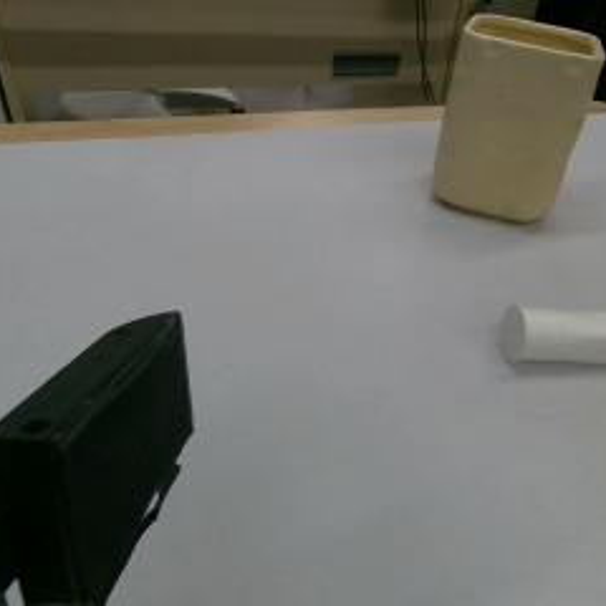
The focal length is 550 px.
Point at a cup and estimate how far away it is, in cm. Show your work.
Position in the image: (528, 64)
Edges: (447, 102), (577, 134)
Size in the image = √((577 - 447)² + (134 - 102)²) = 134 px
True size ≈ 7.9 cm
Distance = focal length × true size / size in the image = 550 × 7.9 / 134 = 32.4 cm
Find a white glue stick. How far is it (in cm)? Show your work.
Position in the image: (546, 334)
Edges: (584, 361), (586, 310)
Size in the image = √((586 - 584)² + (361 - 310)²) = 51 px
True size ≈ 2.3 cm
Distance = focal length × true size / size in the image = 550 × 2.3 / 51 = 24.8 cm
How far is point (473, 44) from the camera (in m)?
0.306
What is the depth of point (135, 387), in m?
0.075
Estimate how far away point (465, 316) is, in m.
0.279
